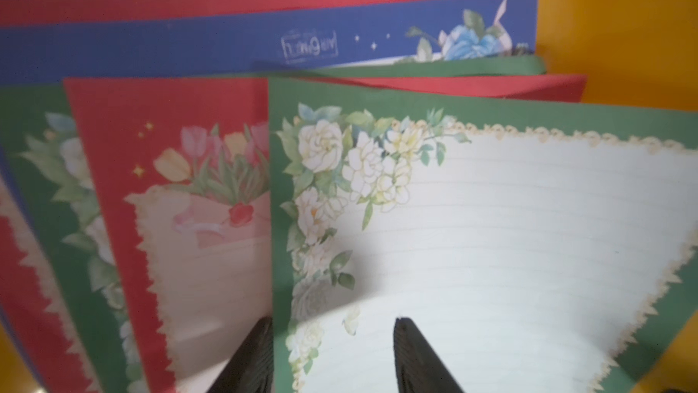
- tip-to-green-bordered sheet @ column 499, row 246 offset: 3 inches to the right, then 1 inch up, then 1 inch forward
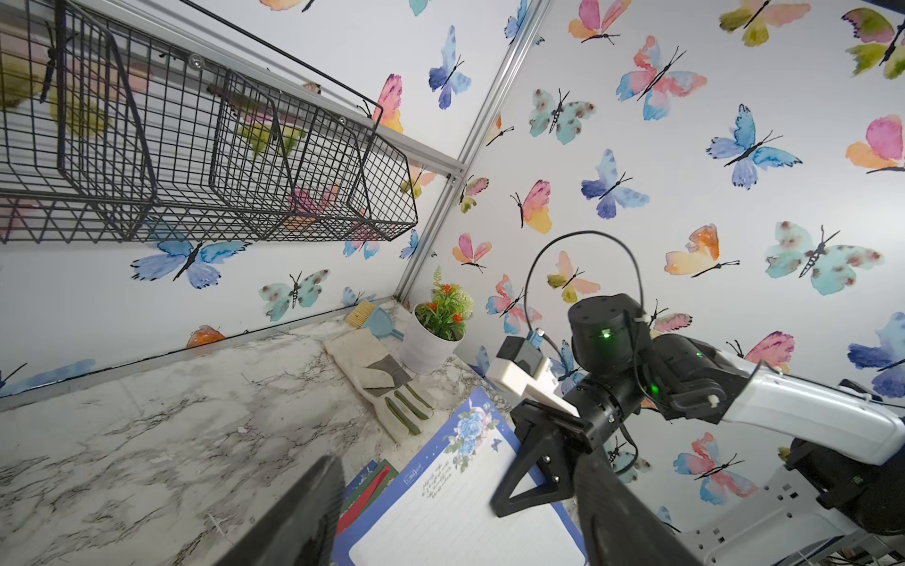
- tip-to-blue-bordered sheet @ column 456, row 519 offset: 0 inches to the left, then 7 inches down, then 3 inches forward
